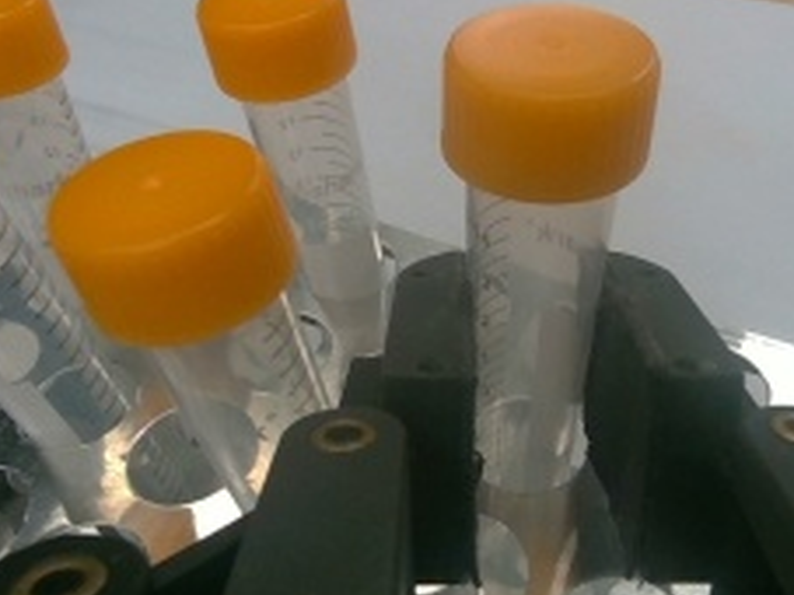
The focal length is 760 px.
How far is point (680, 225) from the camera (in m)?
0.27
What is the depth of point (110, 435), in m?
0.12
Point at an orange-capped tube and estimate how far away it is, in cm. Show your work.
Location: (169, 229)
Endpoints: (150, 349), (293, 237)
Apparent size = sqrt((293 - 150)^2 + (349 - 237)^2) = 182 px
True size: about 1.7 cm
Depth = focal length * true size / apparent size = 760 * 1.7 / 182 = 7.1 cm
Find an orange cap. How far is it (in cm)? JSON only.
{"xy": [550, 64], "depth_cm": 6.4}
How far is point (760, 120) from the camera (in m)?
0.31
